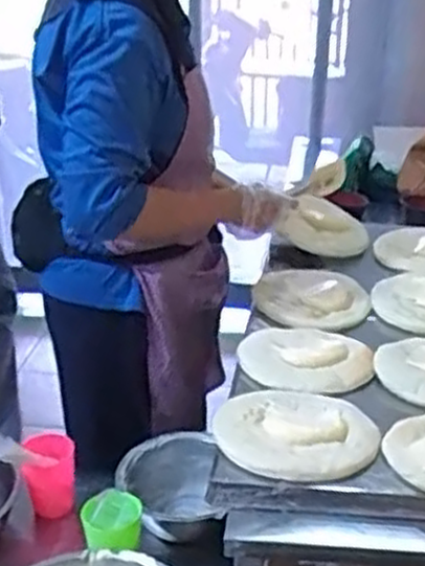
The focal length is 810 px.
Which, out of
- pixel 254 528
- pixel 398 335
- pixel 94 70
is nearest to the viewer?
pixel 254 528

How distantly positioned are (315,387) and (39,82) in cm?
58.4

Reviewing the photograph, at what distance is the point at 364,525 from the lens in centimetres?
88.0

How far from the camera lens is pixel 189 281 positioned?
53.01 inches

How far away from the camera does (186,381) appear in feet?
4.809

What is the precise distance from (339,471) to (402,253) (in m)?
0.775

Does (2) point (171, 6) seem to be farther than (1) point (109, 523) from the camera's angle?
Yes

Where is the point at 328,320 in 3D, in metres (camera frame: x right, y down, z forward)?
(0.187, 0.061, 1.286)

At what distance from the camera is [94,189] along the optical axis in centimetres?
113.4

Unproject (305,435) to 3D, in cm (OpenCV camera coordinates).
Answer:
(11.2, 18.6, 96.0)

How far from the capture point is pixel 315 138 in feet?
8.231

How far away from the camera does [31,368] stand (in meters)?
2.757

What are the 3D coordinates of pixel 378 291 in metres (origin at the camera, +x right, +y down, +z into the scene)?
(0.286, 0.015, 1.371)

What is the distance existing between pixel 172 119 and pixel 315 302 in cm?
36.9

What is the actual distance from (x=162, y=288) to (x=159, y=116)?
10.48 inches

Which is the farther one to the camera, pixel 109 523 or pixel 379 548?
pixel 109 523

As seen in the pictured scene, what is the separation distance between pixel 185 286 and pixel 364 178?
103.8cm

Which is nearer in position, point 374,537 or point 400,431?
point 374,537

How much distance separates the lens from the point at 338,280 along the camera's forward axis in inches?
54.35

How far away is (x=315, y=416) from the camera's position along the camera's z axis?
1002 millimetres

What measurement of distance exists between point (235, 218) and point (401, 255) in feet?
1.387

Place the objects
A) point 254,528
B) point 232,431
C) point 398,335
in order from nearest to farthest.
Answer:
point 254,528, point 232,431, point 398,335

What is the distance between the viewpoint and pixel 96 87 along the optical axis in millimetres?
1149
